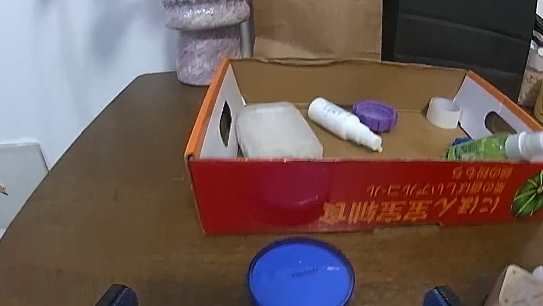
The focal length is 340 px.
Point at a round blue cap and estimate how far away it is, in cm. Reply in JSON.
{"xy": [301, 282], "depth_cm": 19.9}
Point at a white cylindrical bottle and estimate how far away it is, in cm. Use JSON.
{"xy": [337, 121], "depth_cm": 35.2}
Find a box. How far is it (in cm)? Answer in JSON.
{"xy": [352, 190], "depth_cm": 22.2}
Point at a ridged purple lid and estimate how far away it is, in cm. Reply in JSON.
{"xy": [374, 113], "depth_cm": 36.9}
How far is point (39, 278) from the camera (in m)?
0.206
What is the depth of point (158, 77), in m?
0.540
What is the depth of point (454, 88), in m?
0.406
